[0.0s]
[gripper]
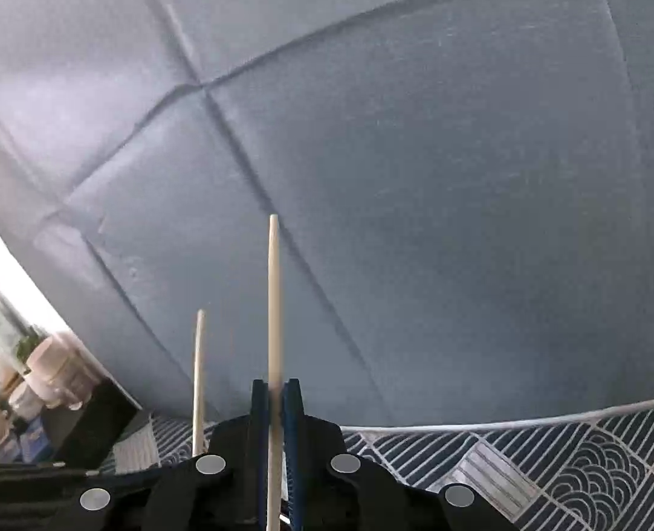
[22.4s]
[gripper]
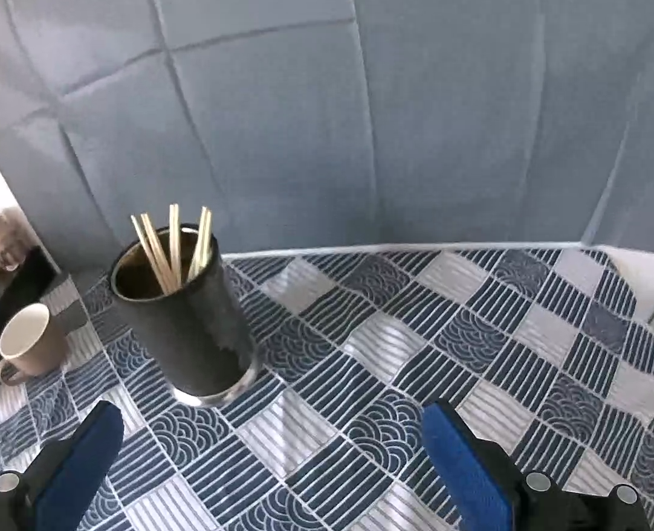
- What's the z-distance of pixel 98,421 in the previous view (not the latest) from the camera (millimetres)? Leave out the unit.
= 420
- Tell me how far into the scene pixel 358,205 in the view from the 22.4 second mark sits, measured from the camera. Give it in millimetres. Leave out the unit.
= 479
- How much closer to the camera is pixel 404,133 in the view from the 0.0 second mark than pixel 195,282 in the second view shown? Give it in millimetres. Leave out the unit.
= 116
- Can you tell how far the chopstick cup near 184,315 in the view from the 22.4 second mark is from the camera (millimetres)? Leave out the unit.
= 286
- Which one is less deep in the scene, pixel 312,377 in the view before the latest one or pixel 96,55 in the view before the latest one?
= pixel 96,55 in the view before the latest one
